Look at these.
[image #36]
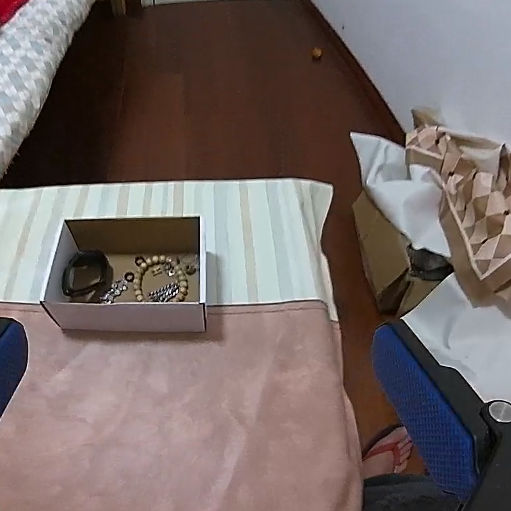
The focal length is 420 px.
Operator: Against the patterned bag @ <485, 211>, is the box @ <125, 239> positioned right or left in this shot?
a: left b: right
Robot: a
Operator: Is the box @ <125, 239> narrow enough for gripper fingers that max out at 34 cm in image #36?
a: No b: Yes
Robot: b
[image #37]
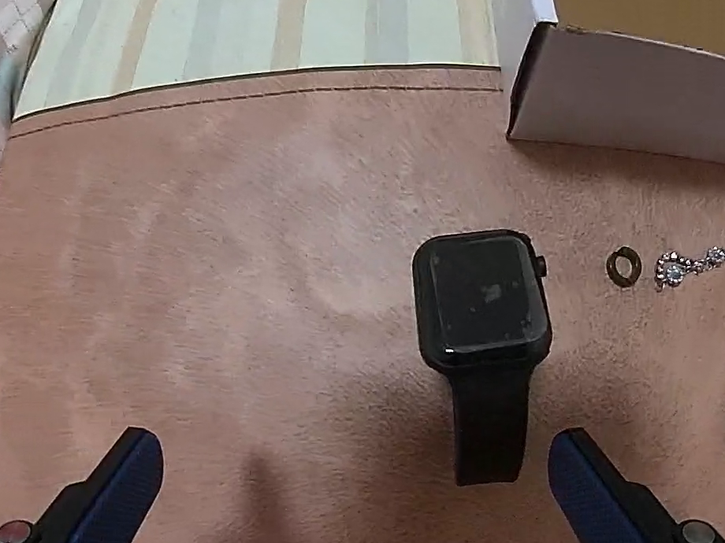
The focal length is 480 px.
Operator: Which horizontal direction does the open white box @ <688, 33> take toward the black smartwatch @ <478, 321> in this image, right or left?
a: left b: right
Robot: a
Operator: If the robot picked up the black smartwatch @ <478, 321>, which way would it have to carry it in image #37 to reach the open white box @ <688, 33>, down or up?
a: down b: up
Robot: b
